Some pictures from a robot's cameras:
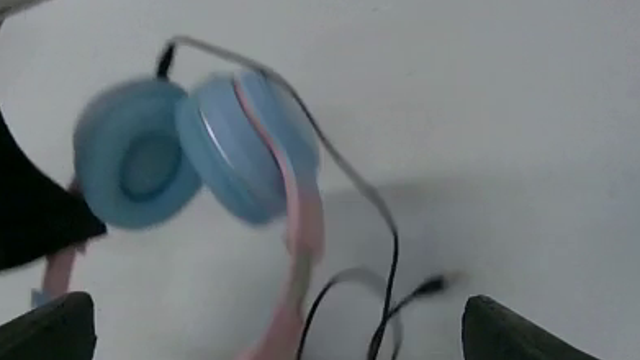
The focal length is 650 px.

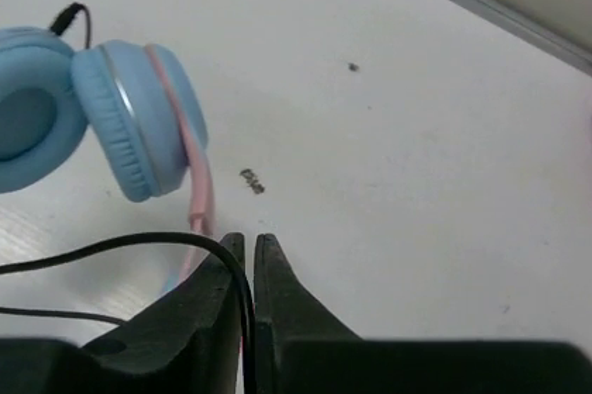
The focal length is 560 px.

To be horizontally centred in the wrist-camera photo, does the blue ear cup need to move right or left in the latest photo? Right.
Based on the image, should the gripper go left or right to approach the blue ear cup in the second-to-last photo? Left.
